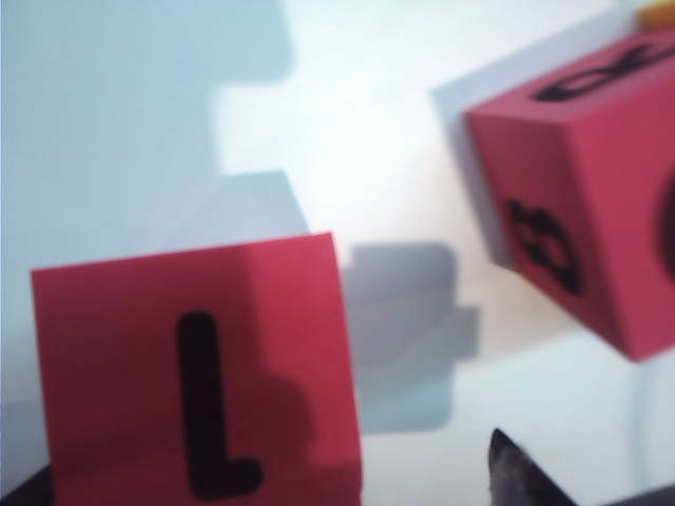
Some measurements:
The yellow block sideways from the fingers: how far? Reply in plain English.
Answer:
That's 3.3 in to the right.
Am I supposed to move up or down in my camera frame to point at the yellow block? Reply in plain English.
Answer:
Move the hand up.
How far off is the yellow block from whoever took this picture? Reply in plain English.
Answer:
Its depth is about 4.6 in.
